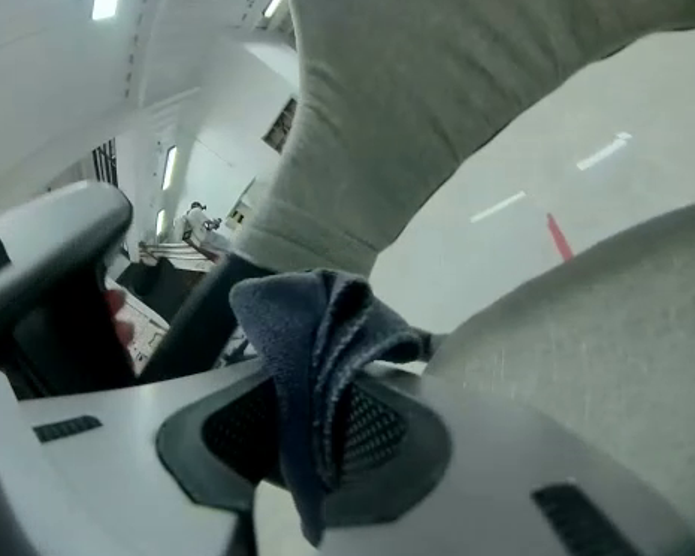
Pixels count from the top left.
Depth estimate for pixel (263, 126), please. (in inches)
110.4in
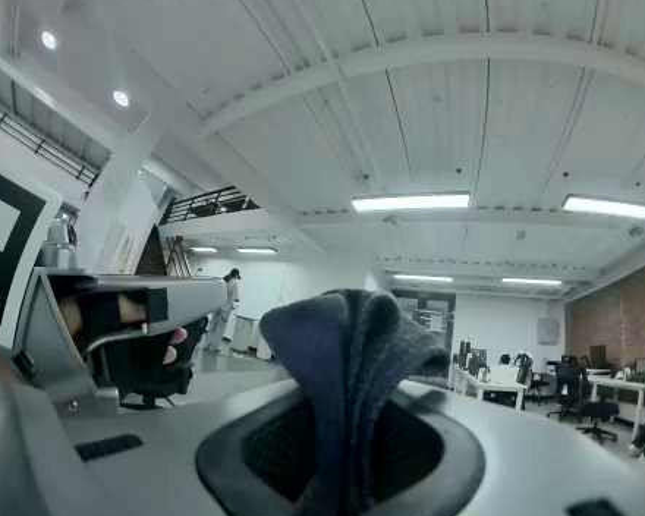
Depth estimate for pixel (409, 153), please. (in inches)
78.9in
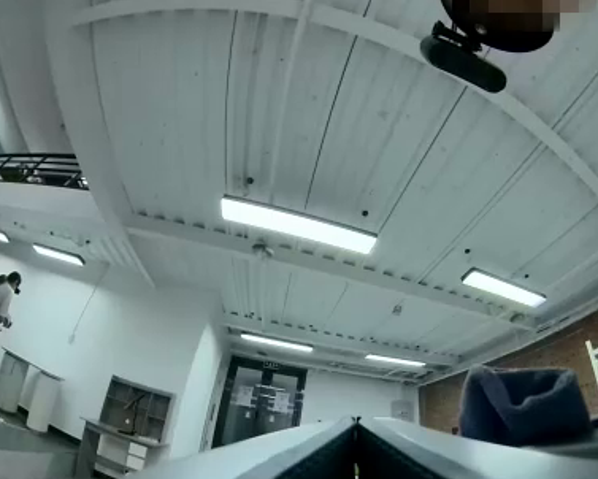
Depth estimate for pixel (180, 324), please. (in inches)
124.5in
